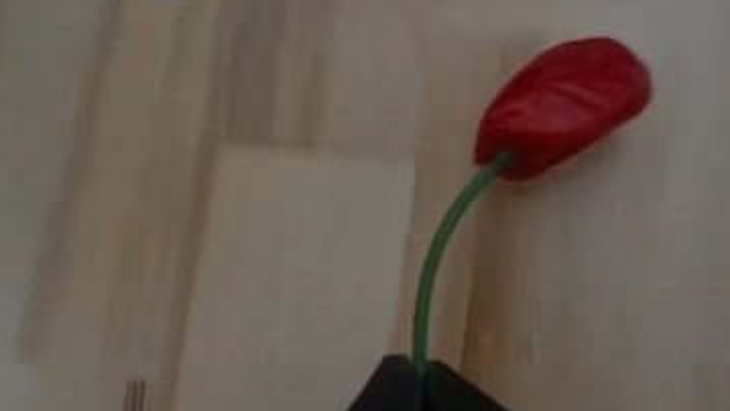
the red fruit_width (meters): 0.018
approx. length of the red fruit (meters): 0.031
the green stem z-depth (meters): 0.120
